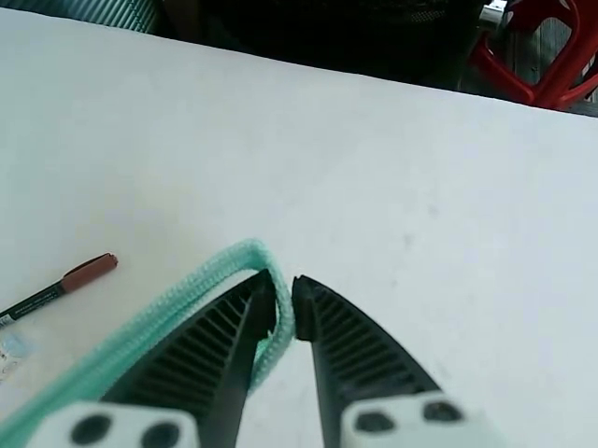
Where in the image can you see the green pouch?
(169, 309)

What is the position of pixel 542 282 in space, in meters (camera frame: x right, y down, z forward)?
(0.185, 0.048, 0.317)

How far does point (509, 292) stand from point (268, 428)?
20.1cm

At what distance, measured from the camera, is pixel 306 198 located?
34.3 centimetres

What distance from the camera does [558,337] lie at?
306mm

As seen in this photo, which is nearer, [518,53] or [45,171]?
[45,171]

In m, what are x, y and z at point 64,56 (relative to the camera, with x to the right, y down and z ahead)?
(-0.210, -0.148, 0.390)

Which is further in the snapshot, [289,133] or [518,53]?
[518,53]

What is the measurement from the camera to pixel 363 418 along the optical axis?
0.261 feet

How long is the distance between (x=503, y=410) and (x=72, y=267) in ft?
1.096

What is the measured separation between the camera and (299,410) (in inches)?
11.76

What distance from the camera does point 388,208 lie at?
33.9 cm

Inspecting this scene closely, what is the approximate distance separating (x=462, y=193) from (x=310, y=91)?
15.4 centimetres

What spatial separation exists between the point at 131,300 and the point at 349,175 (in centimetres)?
19.8

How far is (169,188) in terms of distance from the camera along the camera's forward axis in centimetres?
34.8

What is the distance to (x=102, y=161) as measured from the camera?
35.7cm

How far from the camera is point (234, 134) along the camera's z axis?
360 mm
